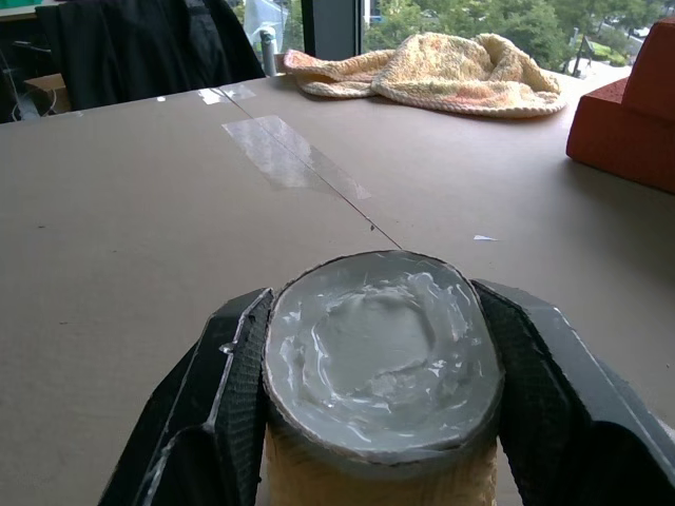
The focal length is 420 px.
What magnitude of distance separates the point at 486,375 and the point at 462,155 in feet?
0.960

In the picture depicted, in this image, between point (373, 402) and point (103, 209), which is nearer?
point (373, 402)

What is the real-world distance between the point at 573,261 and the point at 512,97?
0.256 m

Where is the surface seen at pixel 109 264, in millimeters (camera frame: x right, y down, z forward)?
(-129, 7, 241)

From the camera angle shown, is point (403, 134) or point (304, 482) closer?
point (304, 482)

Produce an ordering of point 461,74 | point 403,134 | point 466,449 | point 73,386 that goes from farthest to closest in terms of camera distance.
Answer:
1. point 461,74
2. point 403,134
3. point 73,386
4. point 466,449

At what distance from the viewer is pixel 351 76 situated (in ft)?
1.639

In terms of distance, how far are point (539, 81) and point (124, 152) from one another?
425 mm

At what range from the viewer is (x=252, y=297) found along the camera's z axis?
92 mm

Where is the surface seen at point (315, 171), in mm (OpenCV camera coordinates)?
(-12, -64, 328)

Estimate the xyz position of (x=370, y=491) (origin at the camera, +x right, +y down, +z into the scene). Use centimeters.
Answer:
(0.7, 4.1, 7.1)

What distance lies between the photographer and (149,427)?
6.1 cm

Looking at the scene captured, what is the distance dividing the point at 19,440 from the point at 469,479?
16.9 cm

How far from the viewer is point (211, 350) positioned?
2.83 inches

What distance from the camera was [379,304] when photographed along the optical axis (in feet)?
0.310

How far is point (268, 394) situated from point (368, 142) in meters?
0.320

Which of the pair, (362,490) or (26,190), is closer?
(362,490)

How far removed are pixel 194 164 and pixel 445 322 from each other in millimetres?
306

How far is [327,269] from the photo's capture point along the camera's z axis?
0.337 ft

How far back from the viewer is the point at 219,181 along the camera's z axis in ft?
1.047

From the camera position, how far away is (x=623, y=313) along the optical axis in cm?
18.7

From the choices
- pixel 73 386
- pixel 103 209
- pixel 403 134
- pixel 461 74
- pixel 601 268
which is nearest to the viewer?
pixel 73 386

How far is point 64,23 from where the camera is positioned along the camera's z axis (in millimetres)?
843
